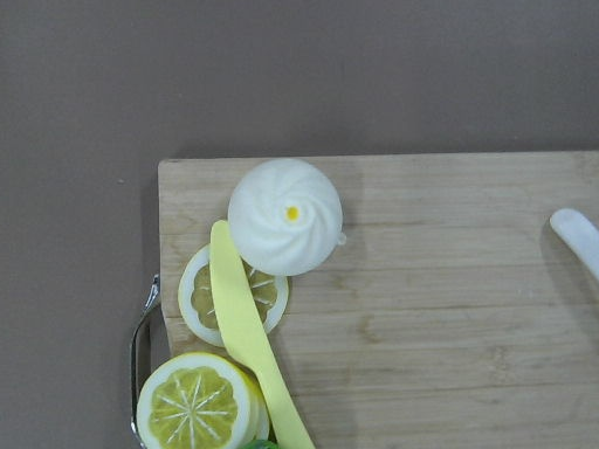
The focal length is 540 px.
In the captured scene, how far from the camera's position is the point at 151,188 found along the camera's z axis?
0.31 meters

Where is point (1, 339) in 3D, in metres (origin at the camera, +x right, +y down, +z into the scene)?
(-0.167, 0.065, 0.300)

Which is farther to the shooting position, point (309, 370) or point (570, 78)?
point (570, 78)

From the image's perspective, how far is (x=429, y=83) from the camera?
328 millimetres

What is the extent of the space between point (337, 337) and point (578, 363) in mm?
142

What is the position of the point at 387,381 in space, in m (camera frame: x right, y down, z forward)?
(0.050, 0.088, 0.304)

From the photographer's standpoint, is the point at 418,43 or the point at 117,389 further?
the point at 418,43

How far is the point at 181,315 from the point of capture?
292 millimetres

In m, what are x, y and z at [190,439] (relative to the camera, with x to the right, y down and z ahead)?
(-0.056, 0.110, 0.277)

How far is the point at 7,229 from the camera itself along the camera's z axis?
30.4 centimetres

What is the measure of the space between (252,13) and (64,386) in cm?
23.9

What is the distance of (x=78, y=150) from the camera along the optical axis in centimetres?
30.9

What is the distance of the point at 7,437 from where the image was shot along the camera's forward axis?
298 mm

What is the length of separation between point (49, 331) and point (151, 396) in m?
0.08

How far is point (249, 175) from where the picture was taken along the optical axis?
0.28 metres

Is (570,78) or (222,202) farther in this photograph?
(570,78)

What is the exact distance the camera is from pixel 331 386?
301 mm

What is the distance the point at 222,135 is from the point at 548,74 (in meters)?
0.20

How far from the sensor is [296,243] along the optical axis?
265mm

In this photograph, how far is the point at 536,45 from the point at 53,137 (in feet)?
0.95

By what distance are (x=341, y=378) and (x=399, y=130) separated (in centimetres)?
14.8
